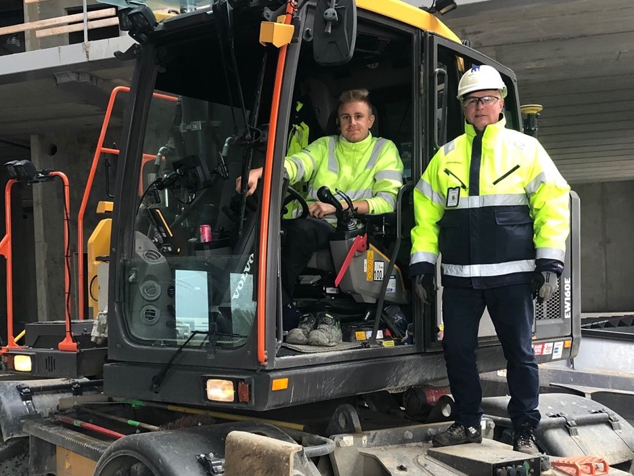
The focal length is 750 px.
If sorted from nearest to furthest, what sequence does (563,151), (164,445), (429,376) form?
(164,445) < (429,376) < (563,151)

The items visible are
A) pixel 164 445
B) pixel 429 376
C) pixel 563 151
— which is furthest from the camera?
pixel 563 151

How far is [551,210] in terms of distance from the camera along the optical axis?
3420 millimetres

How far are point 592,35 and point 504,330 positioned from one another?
31.9 feet

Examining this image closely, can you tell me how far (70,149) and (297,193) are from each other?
13851 millimetres

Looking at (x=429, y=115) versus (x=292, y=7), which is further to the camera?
(x=429, y=115)

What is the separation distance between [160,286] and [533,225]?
1.74 metres

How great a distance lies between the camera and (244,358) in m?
3.03

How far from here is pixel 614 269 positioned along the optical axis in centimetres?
2921

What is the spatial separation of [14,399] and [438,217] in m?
2.98

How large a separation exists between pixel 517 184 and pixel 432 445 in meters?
1.29

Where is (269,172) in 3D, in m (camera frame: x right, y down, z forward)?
(-0.19, -0.26, 3.02)

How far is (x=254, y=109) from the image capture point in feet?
11.3

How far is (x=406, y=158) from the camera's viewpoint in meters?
4.41

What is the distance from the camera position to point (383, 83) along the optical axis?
4.38 m

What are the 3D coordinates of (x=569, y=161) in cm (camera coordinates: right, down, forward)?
(810, -246, 2445)

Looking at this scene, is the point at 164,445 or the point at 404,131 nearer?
the point at 164,445

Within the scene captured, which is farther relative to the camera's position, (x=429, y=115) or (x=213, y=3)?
(x=429, y=115)

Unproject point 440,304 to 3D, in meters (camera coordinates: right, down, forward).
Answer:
(0.61, 0.33, 3.73)

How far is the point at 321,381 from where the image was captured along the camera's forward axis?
10.5 feet

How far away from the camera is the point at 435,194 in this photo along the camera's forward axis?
11.9 feet

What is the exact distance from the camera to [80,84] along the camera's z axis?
12634mm

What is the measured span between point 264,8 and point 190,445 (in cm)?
183
